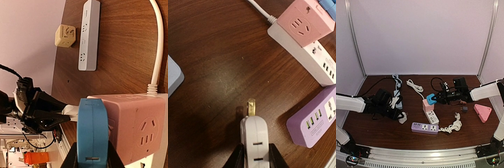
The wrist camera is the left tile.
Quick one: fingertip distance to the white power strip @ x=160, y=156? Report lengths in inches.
Around 4 inches
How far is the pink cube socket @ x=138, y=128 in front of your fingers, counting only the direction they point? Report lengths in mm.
Around 17 millimeters
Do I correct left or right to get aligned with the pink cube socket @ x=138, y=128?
Right
